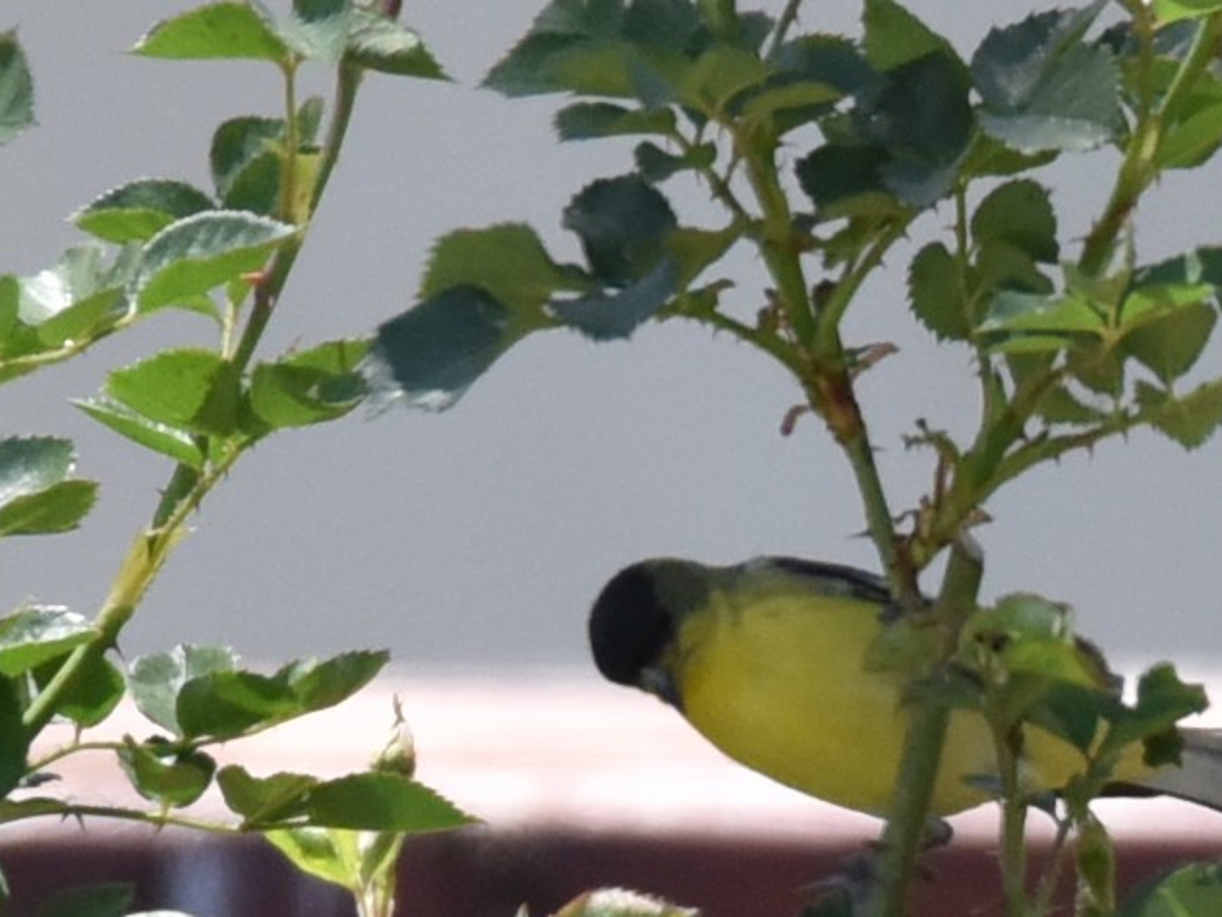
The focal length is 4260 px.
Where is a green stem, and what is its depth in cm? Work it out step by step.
Position in the image: (240, 360)
Endpoints: (39, 728), (389, 8)
Size in pixels = √((389 − 39)² + (728 − 8)²) = 801 px
Actual size ≈ 11.2 cm
Depth = focal length × actual size ÷ size in pixels = 4260 × 11.2 ÷ 801 = 59.6 cm
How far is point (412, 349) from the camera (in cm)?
57.2
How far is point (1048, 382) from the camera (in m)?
0.581
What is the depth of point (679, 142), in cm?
57.5
